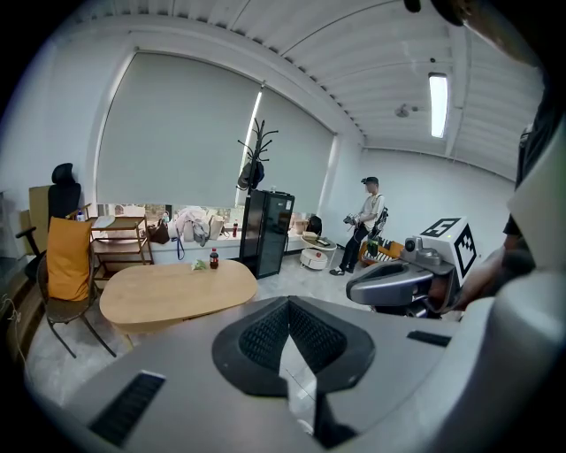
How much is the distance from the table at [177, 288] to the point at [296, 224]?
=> About 2.01 m.
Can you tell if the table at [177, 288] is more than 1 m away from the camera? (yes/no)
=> No.
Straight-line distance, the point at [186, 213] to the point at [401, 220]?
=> About 3.72 m.
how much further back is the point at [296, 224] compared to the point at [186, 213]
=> About 1.09 m.
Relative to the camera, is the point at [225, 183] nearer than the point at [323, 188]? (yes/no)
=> Yes.
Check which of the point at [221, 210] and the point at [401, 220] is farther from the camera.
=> The point at [401, 220].
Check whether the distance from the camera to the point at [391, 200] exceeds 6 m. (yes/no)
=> No.
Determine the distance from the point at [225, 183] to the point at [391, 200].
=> About 3.20 m.
